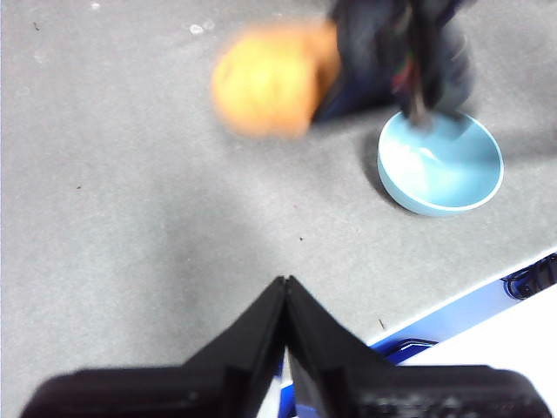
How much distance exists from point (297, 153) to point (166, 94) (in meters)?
0.168

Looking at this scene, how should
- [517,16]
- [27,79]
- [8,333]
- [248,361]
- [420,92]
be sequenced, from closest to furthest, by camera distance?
[248,361] → [420,92] → [8,333] → [27,79] → [517,16]

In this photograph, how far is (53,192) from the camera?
1.318ft

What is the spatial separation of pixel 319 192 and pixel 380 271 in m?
0.103

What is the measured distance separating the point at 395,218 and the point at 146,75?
0.330m

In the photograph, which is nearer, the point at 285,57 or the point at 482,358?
the point at 285,57

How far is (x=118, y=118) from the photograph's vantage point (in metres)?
0.442

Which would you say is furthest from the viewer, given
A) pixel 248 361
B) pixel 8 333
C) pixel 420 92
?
pixel 8 333

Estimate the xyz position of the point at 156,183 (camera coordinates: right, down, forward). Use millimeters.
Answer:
(-134, -27, 412)

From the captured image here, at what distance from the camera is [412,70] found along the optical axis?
9.41 inches

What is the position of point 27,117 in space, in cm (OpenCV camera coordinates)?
(-28.2, -10.2, 43.5)

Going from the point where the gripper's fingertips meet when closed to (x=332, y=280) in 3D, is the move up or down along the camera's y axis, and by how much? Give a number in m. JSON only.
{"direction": "down", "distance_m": 0.039}

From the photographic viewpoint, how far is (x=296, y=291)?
0.383ft

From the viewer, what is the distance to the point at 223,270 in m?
0.378

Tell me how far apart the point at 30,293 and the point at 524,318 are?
1.492 feet

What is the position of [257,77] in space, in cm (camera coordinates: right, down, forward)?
(-1.8, -8.6, 25.7)

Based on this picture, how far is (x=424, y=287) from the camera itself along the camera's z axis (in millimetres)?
383

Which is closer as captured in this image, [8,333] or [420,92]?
[420,92]

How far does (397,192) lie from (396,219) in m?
0.042

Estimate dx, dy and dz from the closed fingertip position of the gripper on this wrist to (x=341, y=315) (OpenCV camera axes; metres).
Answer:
(0.052, 0.069, 0.245)

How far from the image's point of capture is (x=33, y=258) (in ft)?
1.224

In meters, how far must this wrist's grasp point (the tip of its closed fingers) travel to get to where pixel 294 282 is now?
0.007

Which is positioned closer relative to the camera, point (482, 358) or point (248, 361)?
point (248, 361)

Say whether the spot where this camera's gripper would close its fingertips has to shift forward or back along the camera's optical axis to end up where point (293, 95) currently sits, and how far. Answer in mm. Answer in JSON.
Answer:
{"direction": "forward", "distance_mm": 136}

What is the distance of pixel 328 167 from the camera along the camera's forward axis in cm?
43.3

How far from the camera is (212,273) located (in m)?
0.377

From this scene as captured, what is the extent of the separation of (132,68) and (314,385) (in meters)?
0.481
